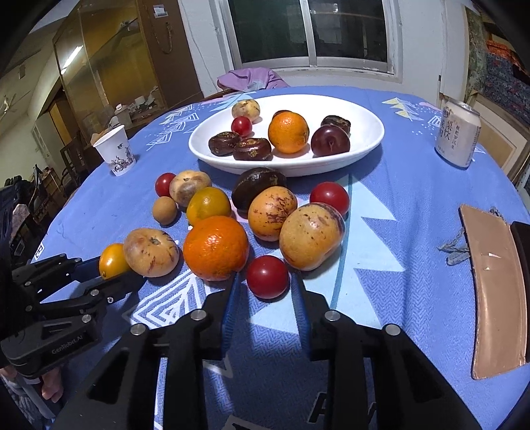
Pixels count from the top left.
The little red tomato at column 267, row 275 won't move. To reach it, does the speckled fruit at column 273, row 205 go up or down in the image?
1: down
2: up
1
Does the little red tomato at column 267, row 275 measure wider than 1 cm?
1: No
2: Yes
2
